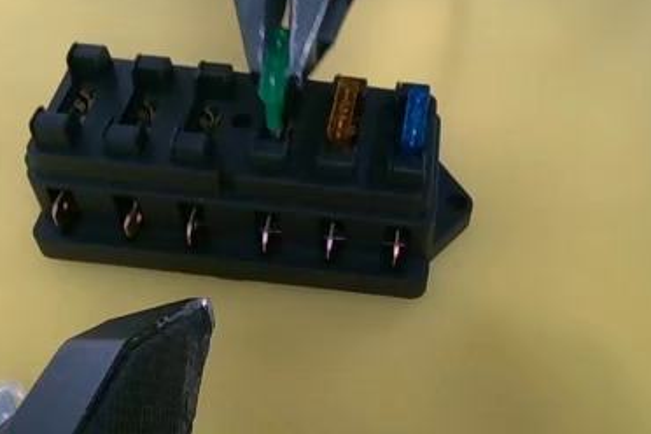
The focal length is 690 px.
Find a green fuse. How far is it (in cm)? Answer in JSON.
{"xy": [277, 62], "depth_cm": 14.5}
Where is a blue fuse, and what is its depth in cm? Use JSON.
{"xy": [417, 111], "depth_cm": 15.1}
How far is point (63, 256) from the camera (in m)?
0.17
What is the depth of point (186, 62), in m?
0.22
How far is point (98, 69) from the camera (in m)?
0.16
